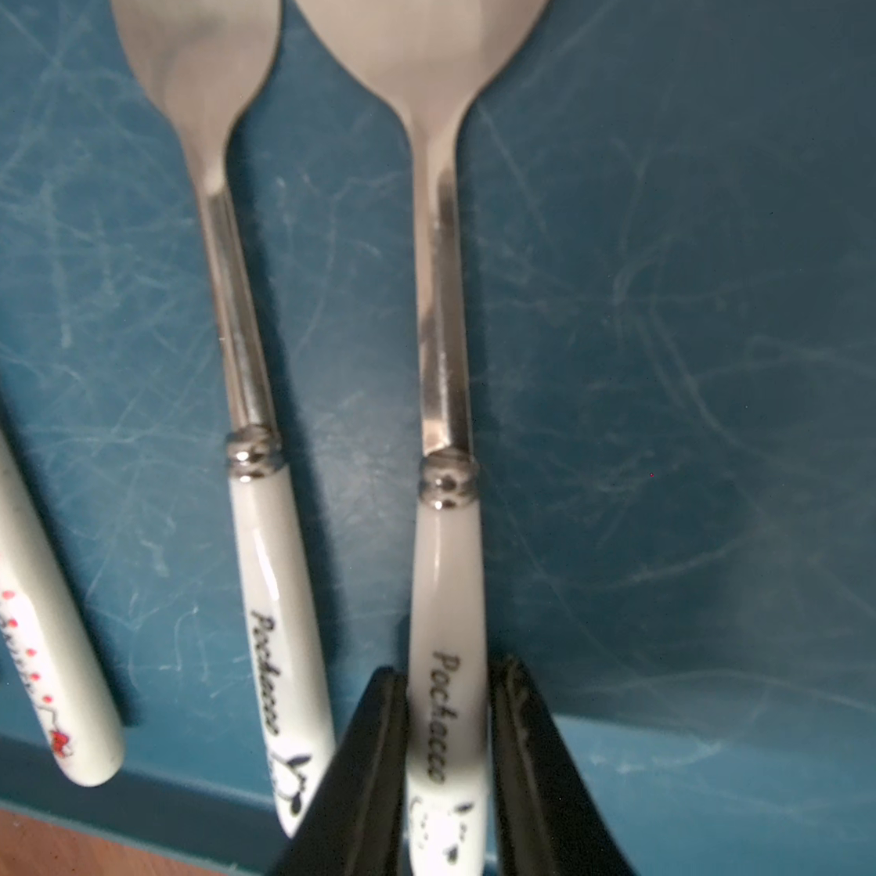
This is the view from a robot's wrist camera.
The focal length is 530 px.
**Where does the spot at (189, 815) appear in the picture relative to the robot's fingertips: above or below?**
below

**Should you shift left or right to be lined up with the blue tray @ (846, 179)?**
right

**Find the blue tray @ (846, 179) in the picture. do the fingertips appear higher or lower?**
lower

